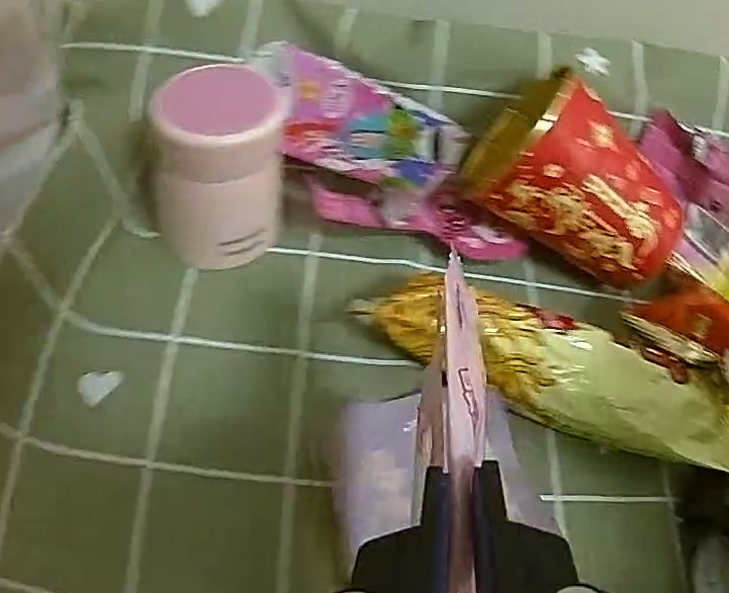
Is the spot at (x=292, y=319) farther from the camera than the spot at (x=304, y=17), or is it the other way around? Return JSON.

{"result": "spot at (x=304, y=17)"}

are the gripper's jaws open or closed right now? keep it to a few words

closed, or nearly so

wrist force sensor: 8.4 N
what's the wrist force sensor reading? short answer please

8.4 N

Give the depth of the spot at (x=228, y=587) relative to the camera. (Unit: mm) Return JSON.

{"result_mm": 170}

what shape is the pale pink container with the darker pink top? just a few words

a short cylinder

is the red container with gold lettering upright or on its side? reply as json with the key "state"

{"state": "on its side"}

Estimate the distance between the camera and the flat pink wrapper located at (x=460, y=380). (Unit: mm) Return JSON.

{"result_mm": 131}

nearer the camera? the spot at (x=607, y=43) or the spot at (x=284, y=473)
Return JSON.

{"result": "spot at (x=284, y=473)"}

